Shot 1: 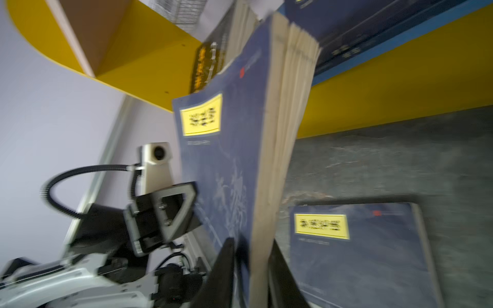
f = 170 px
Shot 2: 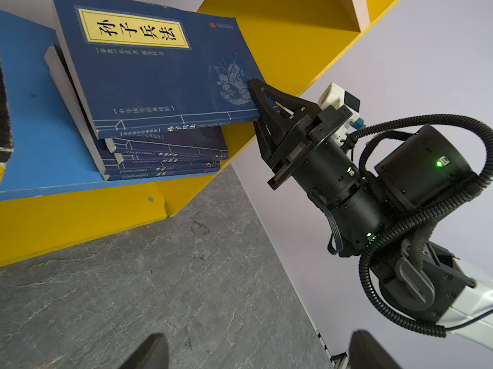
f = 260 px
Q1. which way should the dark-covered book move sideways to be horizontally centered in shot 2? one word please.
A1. Right.

